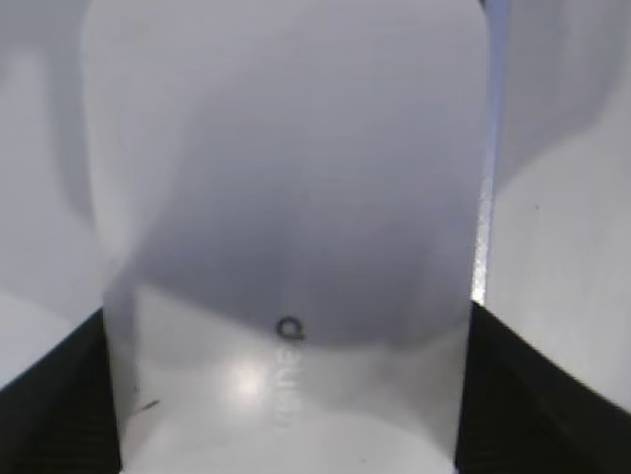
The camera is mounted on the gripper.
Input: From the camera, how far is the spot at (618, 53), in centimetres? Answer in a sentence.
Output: In this image, the depth of the spot at (618, 53) is roughly 13.2 centimetres.
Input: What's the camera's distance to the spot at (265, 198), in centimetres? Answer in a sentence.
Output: The camera sees the spot at (265, 198) at a depth of 9.0 centimetres.
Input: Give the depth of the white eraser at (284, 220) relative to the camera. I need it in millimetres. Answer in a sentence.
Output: The distance from the camera to the white eraser at (284, 220) is 91 millimetres.
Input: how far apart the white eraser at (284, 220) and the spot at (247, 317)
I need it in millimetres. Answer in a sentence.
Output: The white eraser at (284, 220) and the spot at (247, 317) sit about 17 millimetres from each other.
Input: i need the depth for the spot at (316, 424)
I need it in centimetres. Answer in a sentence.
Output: The z-distance from the camera to the spot at (316, 424) is 10.5 centimetres.
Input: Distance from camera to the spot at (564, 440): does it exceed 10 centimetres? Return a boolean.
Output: false
